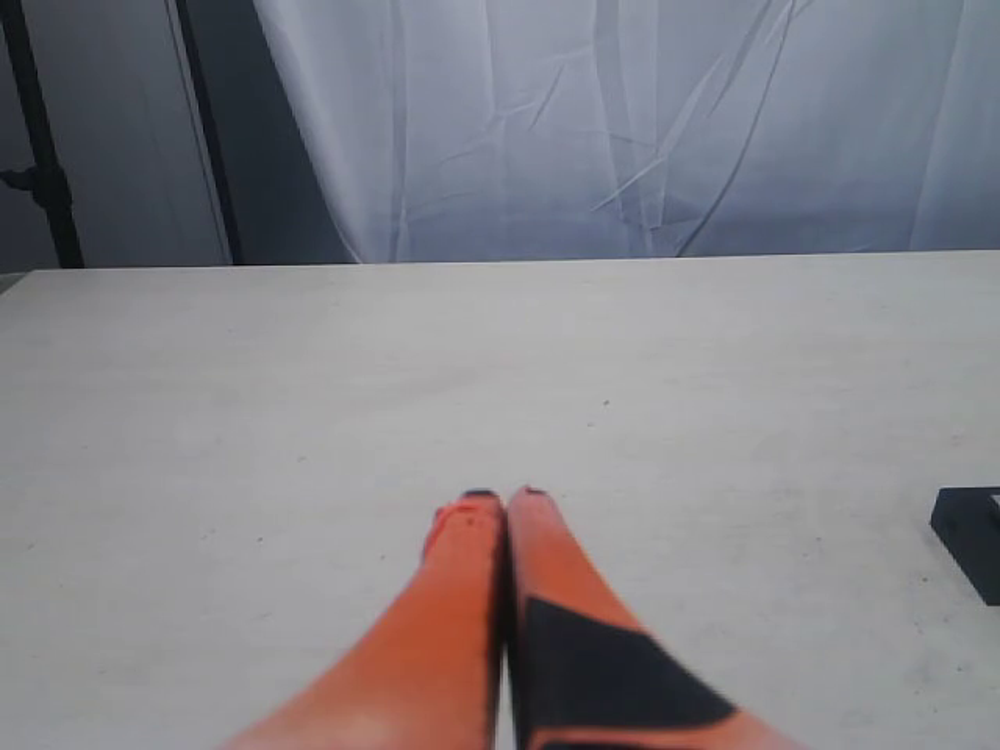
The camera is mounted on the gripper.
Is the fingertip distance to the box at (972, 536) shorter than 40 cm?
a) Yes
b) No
a)
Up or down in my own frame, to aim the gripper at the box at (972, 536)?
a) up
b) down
b)
